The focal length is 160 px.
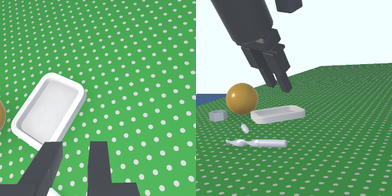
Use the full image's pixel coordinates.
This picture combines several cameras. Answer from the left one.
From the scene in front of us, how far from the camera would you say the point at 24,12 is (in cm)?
32.7

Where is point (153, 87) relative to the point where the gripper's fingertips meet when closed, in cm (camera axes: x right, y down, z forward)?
(9.0, -5.4, 8.1)

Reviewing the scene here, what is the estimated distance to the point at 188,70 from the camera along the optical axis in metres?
0.202

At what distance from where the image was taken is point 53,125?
0.697 ft

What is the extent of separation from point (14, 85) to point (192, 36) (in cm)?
28.2

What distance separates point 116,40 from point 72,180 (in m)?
0.206

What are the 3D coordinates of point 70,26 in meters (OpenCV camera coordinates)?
(-0.050, -0.129, 0.282)

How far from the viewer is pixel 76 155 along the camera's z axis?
194 millimetres

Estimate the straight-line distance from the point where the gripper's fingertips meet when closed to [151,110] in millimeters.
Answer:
112

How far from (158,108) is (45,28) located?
248 millimetres

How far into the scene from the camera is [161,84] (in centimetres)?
20.3

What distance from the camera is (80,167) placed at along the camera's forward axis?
0.187 metres

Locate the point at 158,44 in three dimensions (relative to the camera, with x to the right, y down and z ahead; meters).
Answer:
(0.089, -0.078, 0.227)

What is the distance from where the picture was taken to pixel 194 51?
21.0 centimetres

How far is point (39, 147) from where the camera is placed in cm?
19.4

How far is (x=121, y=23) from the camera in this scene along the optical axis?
0.258 meters

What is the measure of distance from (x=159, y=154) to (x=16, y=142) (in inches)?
7.37

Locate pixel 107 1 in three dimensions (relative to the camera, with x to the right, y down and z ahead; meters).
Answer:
(0.017, -0.176, 0.285)

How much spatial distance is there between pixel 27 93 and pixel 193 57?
0.245 meters

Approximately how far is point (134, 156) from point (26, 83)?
19.7 cm
